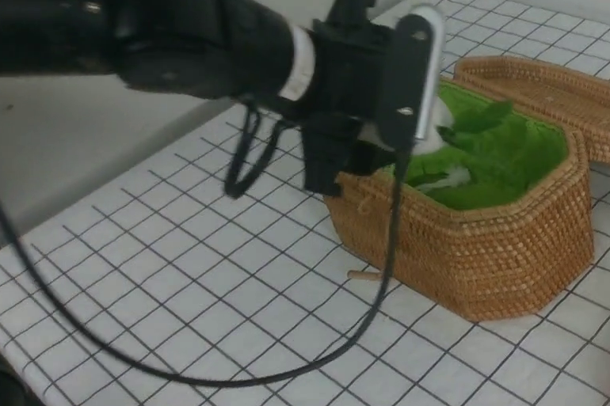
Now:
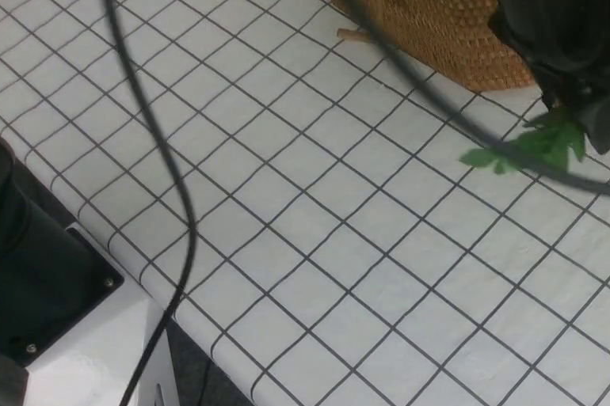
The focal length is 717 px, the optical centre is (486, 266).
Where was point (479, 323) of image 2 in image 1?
out of view
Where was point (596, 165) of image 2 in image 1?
[591, 391]
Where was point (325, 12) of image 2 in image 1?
[337, 252]
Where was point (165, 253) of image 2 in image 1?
out of view
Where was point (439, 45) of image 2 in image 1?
[440, 283]
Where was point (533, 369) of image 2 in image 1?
out of view
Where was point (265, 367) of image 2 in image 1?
out of view
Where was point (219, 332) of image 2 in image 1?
out of view
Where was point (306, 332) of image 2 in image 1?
out of view
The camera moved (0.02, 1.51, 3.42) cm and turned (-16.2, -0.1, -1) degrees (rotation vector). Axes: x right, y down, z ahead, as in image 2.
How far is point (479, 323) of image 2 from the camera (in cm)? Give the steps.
In image 1: out of view, so can't triangulate
Estimated depth ≈ 50.1 cm
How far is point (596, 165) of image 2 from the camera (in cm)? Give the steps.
In image 1: (591, 391)
Lens distortion: small
With the camera's turn undone = (591, 391) rotated by (16.2, 0.1, 1) degrees = (591, 189)
Disparity in y = 189 − 165 = 24 px
Pixels from centre = 189 − 266 = -77 px
Depth = (focal length × move down − pixels from centre × move ahead) / disparity = (717 × 1.51 − (-77) × 3.42) / 24 = (1082.67 − (-263.34)) / 24 = 1346.01 / 24 = 56.1 cm
